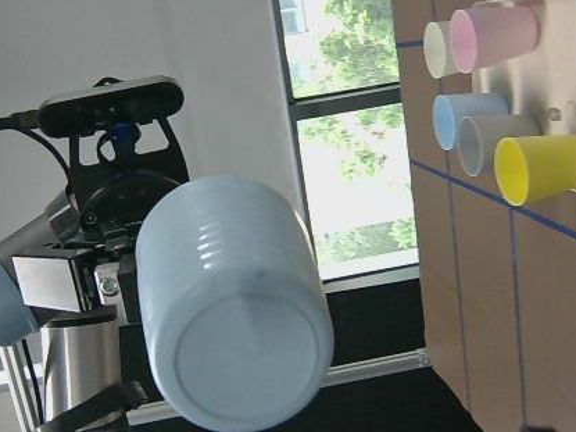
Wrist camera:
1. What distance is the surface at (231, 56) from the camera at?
Around 232.8 centimeters.
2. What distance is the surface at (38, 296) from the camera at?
Around 39.6 centimeters.
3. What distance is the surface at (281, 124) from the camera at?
Around 239.6 centimeters.
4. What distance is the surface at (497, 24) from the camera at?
Around 75.0 centimeters.
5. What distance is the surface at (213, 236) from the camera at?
Around 23.1 centimeters.
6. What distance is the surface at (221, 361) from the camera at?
Around 21.7 centimeters.
